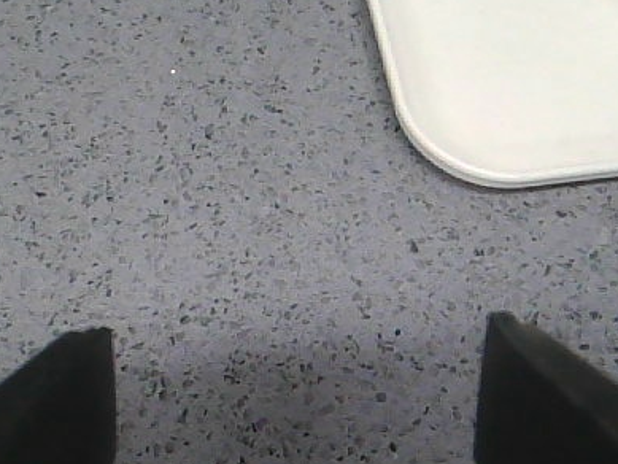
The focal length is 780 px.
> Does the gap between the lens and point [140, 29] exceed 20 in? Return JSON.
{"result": false}
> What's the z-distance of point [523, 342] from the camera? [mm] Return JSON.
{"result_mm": 106}
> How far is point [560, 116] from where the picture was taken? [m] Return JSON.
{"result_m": 0.266}
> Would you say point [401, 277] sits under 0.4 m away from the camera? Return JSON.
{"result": true}
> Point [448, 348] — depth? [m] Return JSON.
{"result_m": 0.229}
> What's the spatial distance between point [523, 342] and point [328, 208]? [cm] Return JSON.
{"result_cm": 14.1}
